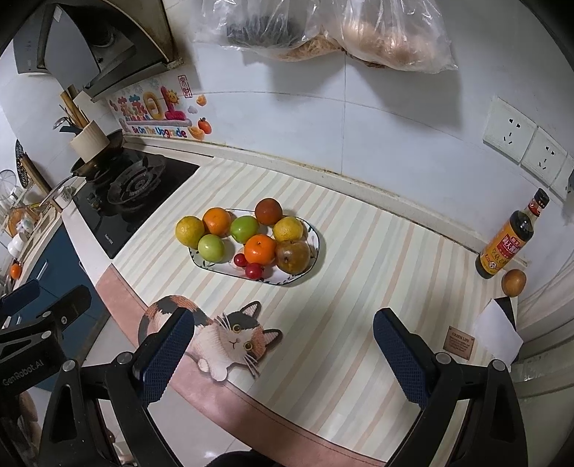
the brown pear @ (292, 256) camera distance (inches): 14.7
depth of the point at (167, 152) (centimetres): 79.8
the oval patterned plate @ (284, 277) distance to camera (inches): 16.4
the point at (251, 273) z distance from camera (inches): 15.5
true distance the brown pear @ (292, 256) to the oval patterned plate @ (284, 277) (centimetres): 6.1
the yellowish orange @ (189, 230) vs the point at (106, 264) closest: yellowish orange @ (189, 230)
